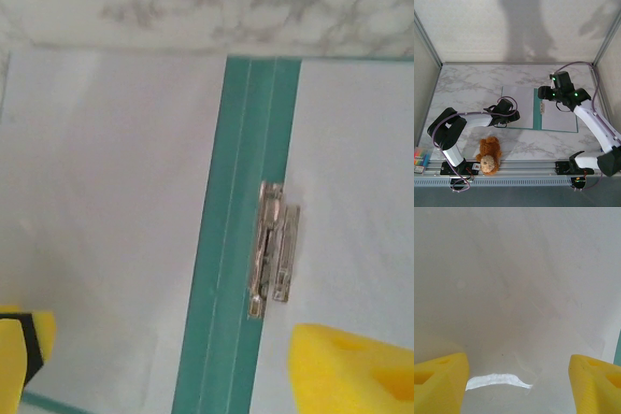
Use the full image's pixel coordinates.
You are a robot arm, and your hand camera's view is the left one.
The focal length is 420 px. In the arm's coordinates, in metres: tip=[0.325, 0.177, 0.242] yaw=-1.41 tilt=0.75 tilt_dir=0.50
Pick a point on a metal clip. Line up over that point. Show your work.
Metal clip: at (275, 254)
Going straight down, the gripper lands at: (251, 311)
Gap right in the picture ≈ 0.020 m
Gap up in the picture ≈ 0.040 m
Picture right, in the arm's axes = (cos(yaw), sin(yaw)) = (cos(-1.41), sin(-1.41)) = (0.160, -0.987)
Picture up, in the arm's axes = (-sin(yaw), cos(yaw)) = (0.987, 0.160)
Move = gap right · picture right + gap up · picture up = 0.020 · (0.160, -0.987) + 0.040 · (0.987, 0.160) = (0.043, -0.013) m
Target = tip + move = (0.325, 0.177) + (0.043, -0.013) = (0.368, 0.164) m
Distance to move = √(0.043² + (-0.013)²) = 0.045 m
Lined up already (within 0.02 m)? 0.045 ≥ 0.02, so no
